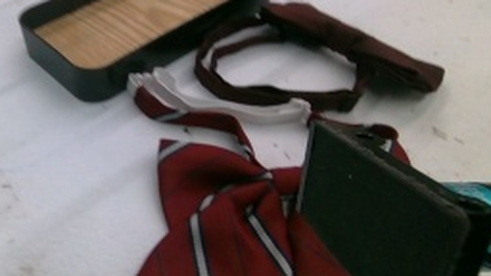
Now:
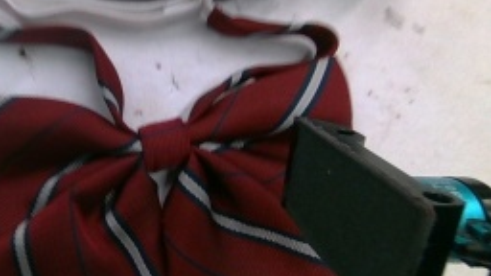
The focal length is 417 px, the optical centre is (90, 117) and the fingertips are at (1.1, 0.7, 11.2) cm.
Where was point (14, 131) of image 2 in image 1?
[190, 160]
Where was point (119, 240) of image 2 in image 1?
[258, 234]
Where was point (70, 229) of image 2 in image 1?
[228, 217]
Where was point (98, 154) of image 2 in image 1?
[243, 181]
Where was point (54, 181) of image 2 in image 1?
[214, 194]
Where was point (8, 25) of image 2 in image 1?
[182, 110]
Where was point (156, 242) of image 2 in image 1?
[284, 239]
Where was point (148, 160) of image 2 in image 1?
[276, 185]
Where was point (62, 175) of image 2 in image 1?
[218, 192]
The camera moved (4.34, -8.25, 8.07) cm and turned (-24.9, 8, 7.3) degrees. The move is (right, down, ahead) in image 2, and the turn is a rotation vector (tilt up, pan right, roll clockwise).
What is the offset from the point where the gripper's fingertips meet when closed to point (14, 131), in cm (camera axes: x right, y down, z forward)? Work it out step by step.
Match in image 1: (190, 160)
Lens distortion: small
With the camera's turn undone = (190, 160) rotated by (24.9, -8, -7.3) degrees = (126, -35)
Parallax in y = -35 - 131 = -166 px
Pixels from centre = -35 - 117 = -152 px
Depth = (focal length * move down - pixels from centre * move ahead) / parallax = (417 * (-8.25) - (-152) * 8.07) / (-166) = (-3440.25 - (-1226.64)) / (-166) = -2213.61 / (-166) = 13.3 cm
Right of the camera = (x - centre x) * depth / focal length = (14 - 90) * 13.3 / 417 = -2.4 cm
Down from the camera = (y - centre y) * depth / focal length = (131 - 117) * 13.3 / 417 = 0.4 cm
Offset = (right, down, depth) - fingertips = (-2.4, 0.4, 13.3) - (1.1, 0.7, 11.2) = (-3.5, -0.3, 2.1) cm
Would the fingertips close on that exact spot? no
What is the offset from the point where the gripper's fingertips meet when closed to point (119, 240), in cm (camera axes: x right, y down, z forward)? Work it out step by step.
Match in image 1: (258, 234)
Lens distortion: small
With the camera's turn undone = (258, 234) rotated by (24.9, -8, -7.3) degrees = (192, 31)
Parallax in y = 31 - 240 = -209 px
Pixels from centre = 31 - 117 = -86 px
Depth = (focal length * move down - pixels from centre * move ahead) / parallax = (417 * (-8.25) - (-86) * 8.07) / (-209) = (-3440.25 - (-694.02)) / (-209) = -2746.23 / (-209) = 13.1 cm
Right of the camera = (x - centre x) * depth / focal length = (119 - 90) * 13.1 / 417 = 0.9 cm
Down from the camera = (y - centre y) * depth / focal length = (240 - 117) * 13.1 / 417 = 3.9 cm
Offset = (right, down, depth) - fingertips = (0.9, 3.9, 13.1) - (1.1, 0.7, 11.2) = (-0.2, 3.2, 1.9) cm
Would the fingertips close on that exact spot? no
